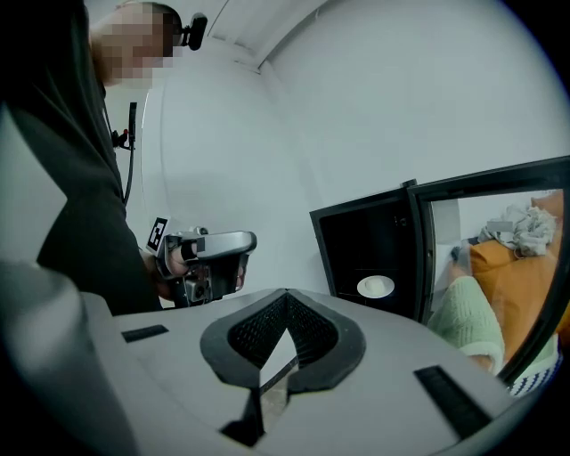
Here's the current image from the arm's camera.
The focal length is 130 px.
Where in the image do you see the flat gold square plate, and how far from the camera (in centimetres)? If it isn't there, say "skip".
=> skip
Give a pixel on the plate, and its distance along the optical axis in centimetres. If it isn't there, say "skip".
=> (375, 287), 45 cm
